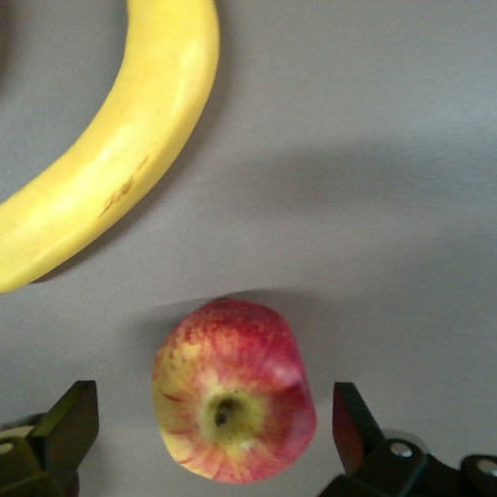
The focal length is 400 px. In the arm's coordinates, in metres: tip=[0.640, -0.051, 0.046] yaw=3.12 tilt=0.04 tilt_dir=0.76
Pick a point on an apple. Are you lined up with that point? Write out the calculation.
Apple: pixel (233, 390)
Spot straight below the gripper: (215, 404)
Offset right in the image ≈ 0.009 m
Offset up in the image ≈ 0.011 m
Image right, in the arm's axes = (cos(yaw), sin(yaw)) = (cos(3.12), sin(3.12)) = (-1.000, 0.022)
Image up, in the arm's axes = (-sin(yaw), cos(yaw)) = (-0.022, -1.000)
Move = offset right · image right + offset up · image up = 0.009 · (-1.000, 0.022) + 0.011 · (-0.022, -1.000) = (-0.009, -0.011) m
Target = tip + move = (0.640, -0.051) + (-0.009, -0.011) = (0.631, -0.062) m
Length of the move = √((-0.009)² + (-0.011)²) = 0.014 m
Lined up (within 0.02 m)? 0.014 < 0.02, so yes
